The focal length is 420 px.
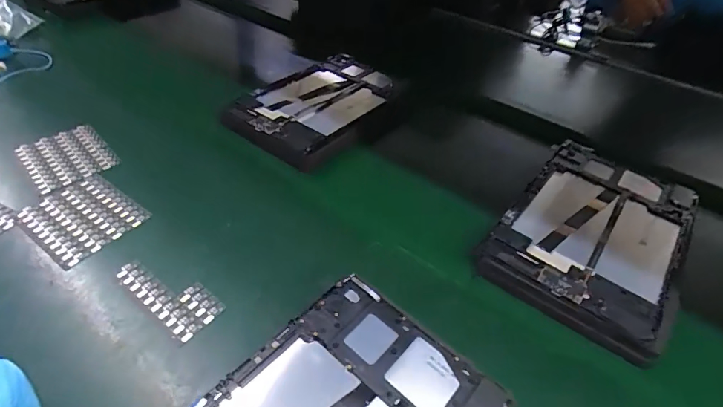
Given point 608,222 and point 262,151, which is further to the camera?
point 262,151

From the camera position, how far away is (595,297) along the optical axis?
0.34m

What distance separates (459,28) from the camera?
3.377 ft

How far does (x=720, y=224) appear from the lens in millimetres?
506

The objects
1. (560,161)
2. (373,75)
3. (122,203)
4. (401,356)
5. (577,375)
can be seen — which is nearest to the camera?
(401,356)

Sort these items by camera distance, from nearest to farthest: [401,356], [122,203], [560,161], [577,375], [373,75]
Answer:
[401,356]
[577,375]
[122,203]
[560,161]
[373,75]

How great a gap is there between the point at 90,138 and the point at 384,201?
347mm

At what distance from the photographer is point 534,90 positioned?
35.64 inches

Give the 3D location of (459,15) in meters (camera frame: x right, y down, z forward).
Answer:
(0.236, -0.453, 1.006)

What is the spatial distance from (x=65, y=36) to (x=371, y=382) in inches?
31.08

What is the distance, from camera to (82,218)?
1.299ft

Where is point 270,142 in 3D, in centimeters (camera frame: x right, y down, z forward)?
(-10.7, -7.2, 48.8)

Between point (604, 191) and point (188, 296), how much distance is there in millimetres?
428

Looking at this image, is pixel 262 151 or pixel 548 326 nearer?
pixel 548 326

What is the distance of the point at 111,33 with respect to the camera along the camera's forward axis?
74.5 cm

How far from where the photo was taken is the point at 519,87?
89.7 cm

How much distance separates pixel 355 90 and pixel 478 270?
318mm

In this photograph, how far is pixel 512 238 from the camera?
1.262 feet

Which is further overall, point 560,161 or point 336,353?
point 560,161

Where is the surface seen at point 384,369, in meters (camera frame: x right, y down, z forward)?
(0.015, 0.112, 0.282)

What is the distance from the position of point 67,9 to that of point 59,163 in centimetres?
48.4

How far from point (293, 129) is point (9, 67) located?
453 mm

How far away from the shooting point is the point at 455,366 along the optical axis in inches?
11.30
